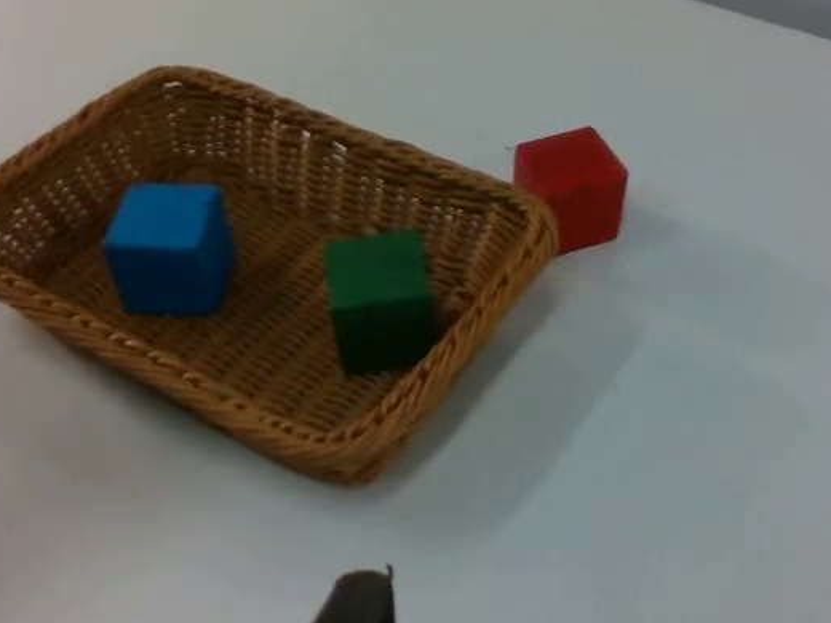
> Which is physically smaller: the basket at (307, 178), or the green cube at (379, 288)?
the green cube
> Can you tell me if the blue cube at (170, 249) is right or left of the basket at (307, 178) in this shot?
left
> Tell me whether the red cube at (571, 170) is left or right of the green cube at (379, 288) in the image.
right
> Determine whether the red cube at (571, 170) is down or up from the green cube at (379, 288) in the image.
up
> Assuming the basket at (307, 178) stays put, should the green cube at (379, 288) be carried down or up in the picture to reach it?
up
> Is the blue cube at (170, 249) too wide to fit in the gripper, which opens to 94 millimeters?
no
